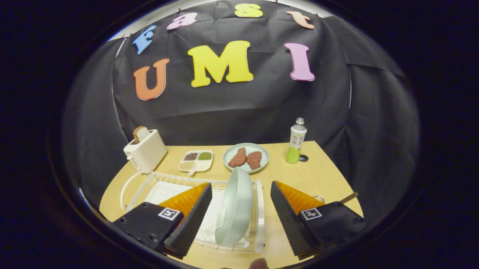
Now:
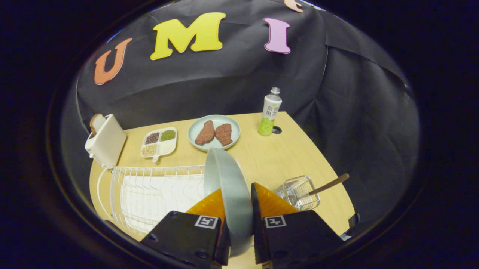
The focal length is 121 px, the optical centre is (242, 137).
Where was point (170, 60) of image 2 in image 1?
[209, 88]
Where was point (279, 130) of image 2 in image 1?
[306, 159]
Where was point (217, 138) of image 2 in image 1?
[248, 163]
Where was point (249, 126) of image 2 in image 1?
[278, 154]
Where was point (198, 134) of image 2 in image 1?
[232, 158]
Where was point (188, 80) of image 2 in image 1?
[226, 109]
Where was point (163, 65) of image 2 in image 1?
[203, 92]
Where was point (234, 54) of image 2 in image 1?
[264, 85]
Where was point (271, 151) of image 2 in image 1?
[295, 177]
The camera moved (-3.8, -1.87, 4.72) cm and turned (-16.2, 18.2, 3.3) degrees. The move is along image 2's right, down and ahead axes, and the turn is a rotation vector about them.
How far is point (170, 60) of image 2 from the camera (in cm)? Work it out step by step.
Match in image 1: (209, 88)
Lens distortion: too large to triangulate
Estimated depth ≈ 36.4 cm
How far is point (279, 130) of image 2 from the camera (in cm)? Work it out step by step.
Match in image 1: (306, 159)
Lens distortion: too large to triangulate
Estimated depth ≈ 50.3 cm
